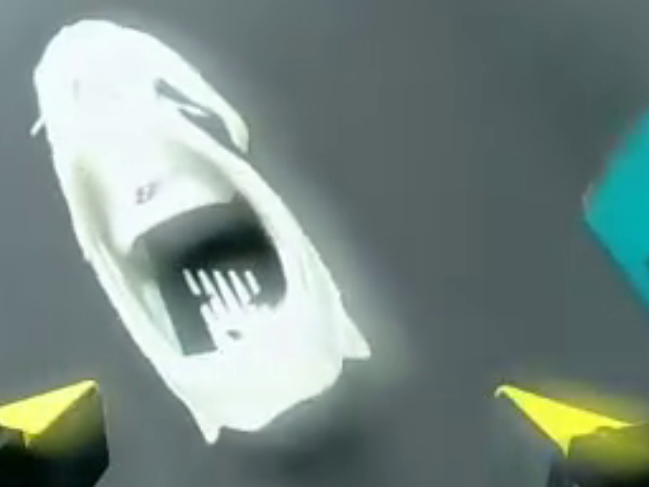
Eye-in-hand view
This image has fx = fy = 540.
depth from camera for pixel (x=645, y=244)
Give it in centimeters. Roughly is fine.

about 24cm

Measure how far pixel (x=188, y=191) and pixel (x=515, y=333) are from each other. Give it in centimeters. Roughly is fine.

about 18cm

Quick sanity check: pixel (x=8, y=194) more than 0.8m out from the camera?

no

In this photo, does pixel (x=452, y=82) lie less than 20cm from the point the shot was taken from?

no

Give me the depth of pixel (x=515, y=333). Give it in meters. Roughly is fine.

about 0.27m

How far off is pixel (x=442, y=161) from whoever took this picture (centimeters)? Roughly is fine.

about 31cm

